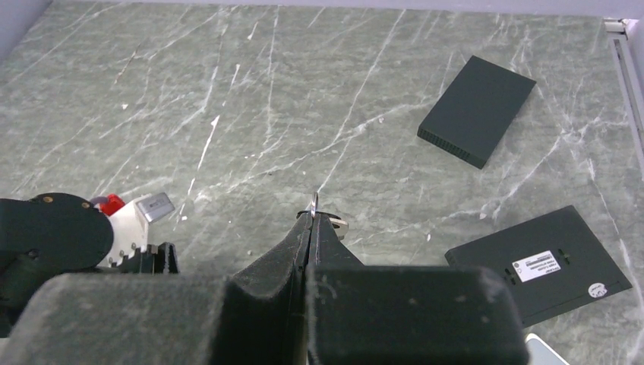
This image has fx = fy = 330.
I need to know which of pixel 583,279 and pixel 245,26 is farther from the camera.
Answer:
pixel 245,26
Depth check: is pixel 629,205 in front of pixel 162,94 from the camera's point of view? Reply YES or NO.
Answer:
YES
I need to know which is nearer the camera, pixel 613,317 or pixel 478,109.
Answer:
pixel 613,317
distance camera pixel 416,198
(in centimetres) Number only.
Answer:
44
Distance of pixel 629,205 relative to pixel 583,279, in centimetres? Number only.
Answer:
13
